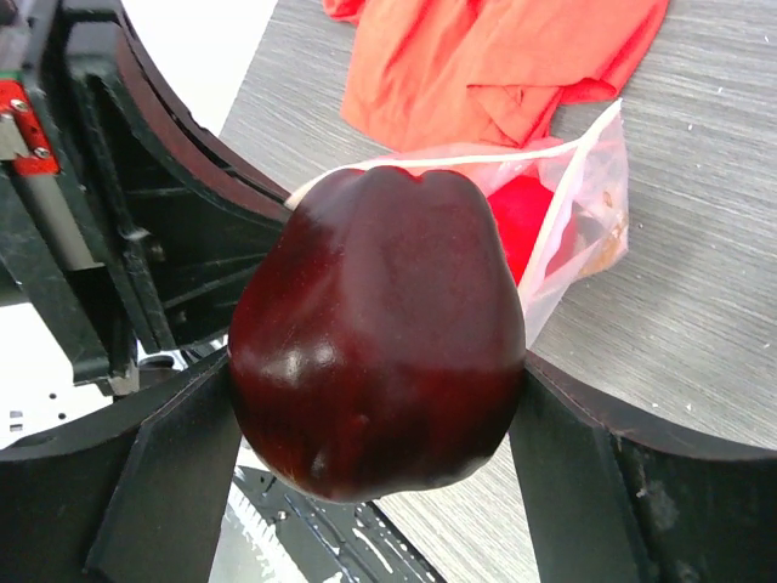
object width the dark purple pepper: 0.069 metres
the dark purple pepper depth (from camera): 0.101 metres
